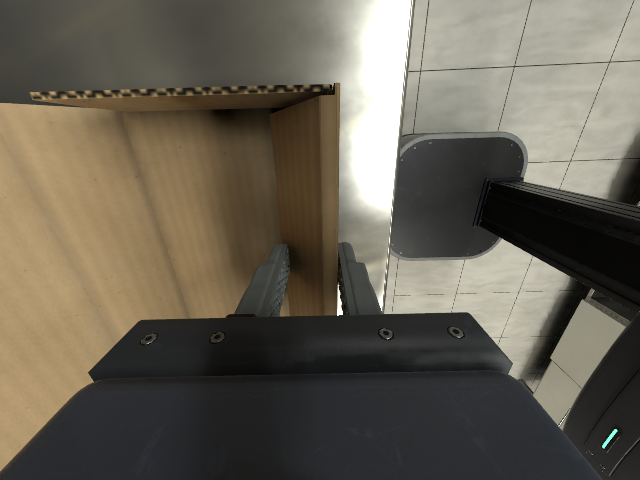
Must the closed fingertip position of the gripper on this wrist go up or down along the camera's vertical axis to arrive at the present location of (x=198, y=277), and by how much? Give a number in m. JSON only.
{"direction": "down", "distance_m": 0.021}

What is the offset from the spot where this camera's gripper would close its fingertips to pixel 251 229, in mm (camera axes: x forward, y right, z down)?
(10, -47, -19)

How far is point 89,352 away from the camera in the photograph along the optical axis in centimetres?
15.8

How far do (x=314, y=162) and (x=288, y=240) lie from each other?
0.210 ft

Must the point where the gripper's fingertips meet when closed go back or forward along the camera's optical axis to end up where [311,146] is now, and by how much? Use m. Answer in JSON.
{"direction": "back", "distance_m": 0.055}

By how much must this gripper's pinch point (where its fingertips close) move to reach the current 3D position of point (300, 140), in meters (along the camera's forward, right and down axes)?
(-0.049, -0.005, -0.061)

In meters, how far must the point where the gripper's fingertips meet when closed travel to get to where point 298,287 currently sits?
0.026

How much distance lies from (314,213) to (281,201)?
0.038 m

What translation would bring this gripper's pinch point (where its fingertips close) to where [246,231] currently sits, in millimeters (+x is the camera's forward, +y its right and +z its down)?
(11, -51, -18)

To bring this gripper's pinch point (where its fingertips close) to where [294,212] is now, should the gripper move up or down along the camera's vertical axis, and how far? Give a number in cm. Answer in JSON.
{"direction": "up", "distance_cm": 2.8}

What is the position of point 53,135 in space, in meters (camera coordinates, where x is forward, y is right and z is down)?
(0.123, -0.145, -0.057)

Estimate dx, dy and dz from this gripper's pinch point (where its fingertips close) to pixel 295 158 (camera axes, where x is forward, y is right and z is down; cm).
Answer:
(-4.1, -0.8, -5.5)

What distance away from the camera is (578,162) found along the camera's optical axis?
1.009 meters

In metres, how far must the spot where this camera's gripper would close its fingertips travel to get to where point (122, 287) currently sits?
0.140

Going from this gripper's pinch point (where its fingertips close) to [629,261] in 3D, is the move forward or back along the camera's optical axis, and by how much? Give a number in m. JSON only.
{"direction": "forward", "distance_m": 0.267}

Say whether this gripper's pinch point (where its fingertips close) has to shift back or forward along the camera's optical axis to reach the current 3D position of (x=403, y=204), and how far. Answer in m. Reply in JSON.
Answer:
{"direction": "forward", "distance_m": 0.670}

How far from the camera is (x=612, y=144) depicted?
3.211 ft

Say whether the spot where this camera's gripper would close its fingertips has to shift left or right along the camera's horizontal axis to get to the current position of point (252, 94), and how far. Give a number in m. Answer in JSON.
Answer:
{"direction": "left", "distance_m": 0.024}

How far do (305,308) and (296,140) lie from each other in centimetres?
11.2

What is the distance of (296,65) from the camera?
13.4 cm
